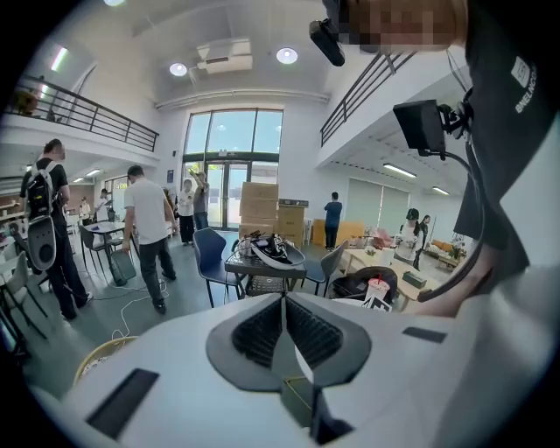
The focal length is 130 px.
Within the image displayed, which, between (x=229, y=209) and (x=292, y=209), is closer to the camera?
(x=292, y=209)

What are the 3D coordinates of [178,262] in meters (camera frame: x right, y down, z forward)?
(-1.860, 0.672, 1.990)

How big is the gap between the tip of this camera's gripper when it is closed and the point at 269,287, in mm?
1237

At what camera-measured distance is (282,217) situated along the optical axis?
283.8cm

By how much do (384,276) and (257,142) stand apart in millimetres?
4713

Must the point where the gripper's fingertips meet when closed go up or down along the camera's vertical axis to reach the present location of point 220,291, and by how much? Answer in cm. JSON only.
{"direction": "down", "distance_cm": 78.7}

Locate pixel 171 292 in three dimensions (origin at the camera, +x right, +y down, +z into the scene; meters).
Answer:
(-1.385, 0.838, 1.259)

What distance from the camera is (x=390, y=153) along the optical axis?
209.4 centimetres

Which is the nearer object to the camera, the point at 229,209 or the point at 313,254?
the point at 313,254

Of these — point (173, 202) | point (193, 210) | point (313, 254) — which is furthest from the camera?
point (173, 202)

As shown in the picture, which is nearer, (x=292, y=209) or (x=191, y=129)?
(x=292, y=209)

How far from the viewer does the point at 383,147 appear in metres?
2.070

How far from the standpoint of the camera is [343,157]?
321.9 centimetres

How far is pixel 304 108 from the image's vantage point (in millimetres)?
3463

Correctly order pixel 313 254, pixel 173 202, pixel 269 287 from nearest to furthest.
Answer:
pixel 269 287 < pixel 313 254 < pixel 173 202

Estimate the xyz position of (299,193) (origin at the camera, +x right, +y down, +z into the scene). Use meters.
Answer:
(0.557, -1.003, 4.035)

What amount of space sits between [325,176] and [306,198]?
0.955 meters

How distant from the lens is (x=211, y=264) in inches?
48.27

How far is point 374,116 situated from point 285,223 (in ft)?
8.093

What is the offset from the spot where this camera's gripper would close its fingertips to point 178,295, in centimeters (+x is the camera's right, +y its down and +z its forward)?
(-127.4, 79.7, 114.6)

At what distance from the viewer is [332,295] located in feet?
3.591

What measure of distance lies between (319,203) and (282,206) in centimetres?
181.4

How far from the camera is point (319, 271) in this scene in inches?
54.32

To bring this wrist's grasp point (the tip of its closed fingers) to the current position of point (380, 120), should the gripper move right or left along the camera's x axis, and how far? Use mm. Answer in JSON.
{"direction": "right", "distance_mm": 1293}

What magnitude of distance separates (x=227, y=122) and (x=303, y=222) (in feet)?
14.363

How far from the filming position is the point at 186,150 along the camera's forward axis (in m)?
3.850

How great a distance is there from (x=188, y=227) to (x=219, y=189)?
76.49 inches
